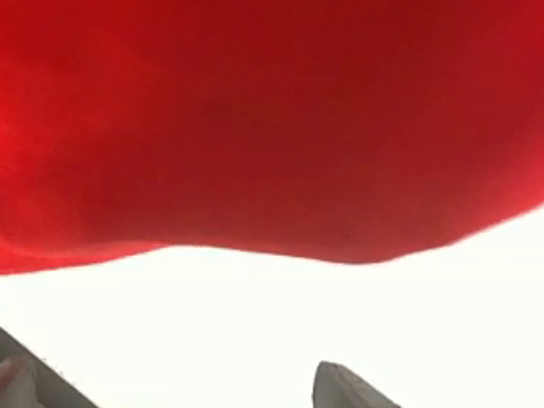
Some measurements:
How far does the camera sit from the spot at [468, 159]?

~15.1 cm

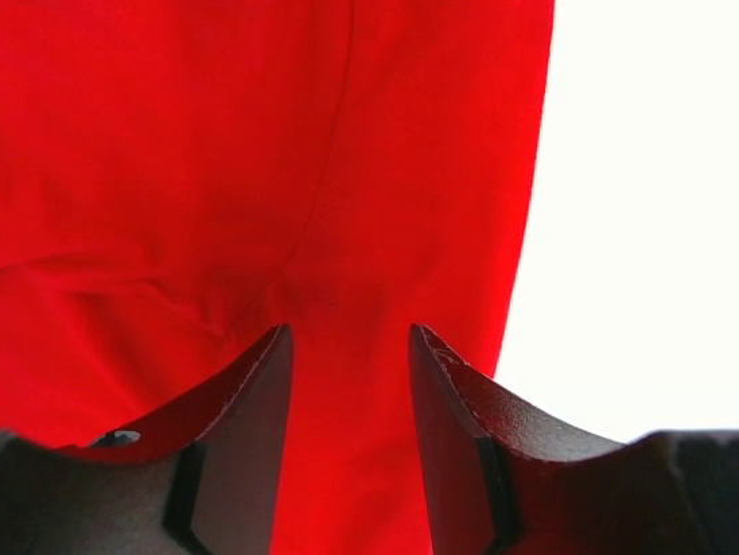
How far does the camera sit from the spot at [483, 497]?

~6.6 cm

